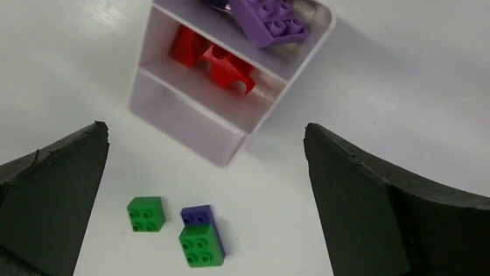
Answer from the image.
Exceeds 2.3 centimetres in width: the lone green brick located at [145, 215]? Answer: yes
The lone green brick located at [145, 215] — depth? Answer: I'd say 36.3 centimetres.
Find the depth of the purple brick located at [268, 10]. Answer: About 23.7 centimetres.
